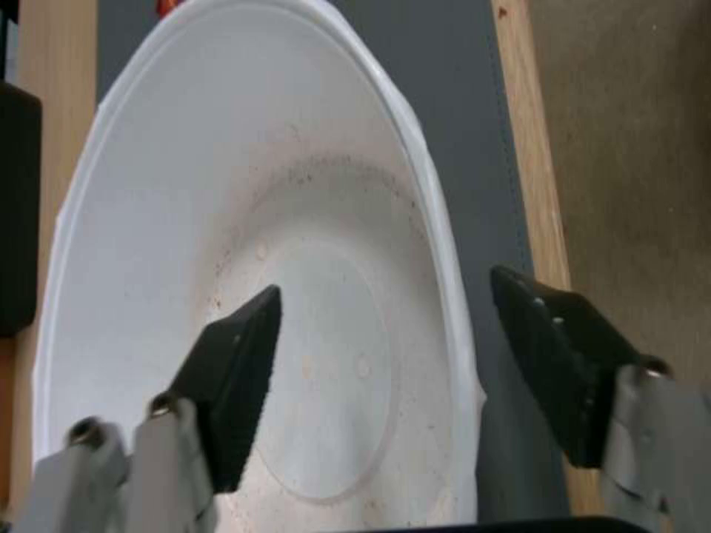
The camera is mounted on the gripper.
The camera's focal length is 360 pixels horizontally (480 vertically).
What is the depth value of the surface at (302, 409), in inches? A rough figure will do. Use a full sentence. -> Measured from the camera, the surface at (302, 409) is 9 in away.
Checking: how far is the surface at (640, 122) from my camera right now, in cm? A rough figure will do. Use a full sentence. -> The distance between the lens and the surface at (640, 122) is 77 cm.
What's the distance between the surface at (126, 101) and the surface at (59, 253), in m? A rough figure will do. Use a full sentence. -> The Euclidean distance from the surface at (126, 101) to the surface at (59, 253) measures 0.08 m.
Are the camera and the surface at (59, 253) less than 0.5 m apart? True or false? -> True
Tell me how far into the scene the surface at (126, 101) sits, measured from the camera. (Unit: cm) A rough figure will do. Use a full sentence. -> Seen from the camera, the surface at (126, 101) lies at a depth of 19 cm.
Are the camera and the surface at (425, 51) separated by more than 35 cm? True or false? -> False
